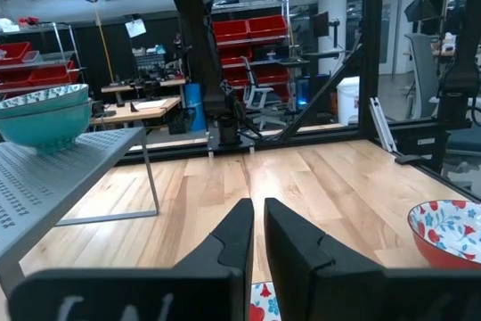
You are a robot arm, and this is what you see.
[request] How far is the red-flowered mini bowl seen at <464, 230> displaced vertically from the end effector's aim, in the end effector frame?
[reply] Down 13.5 centimetres.
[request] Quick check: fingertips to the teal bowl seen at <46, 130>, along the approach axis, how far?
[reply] Approx. 23.4 centimetres.
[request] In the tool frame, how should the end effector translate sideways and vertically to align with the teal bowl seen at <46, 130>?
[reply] Left 23.2 centimetres, then down 2.4 centimetres.
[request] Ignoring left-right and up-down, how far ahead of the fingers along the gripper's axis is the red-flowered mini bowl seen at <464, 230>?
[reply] Approx. 19.7 centimetres.
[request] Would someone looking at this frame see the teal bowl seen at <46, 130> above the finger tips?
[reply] Yes.
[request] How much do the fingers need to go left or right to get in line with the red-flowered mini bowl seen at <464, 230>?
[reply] Right 26.4 centimetres.
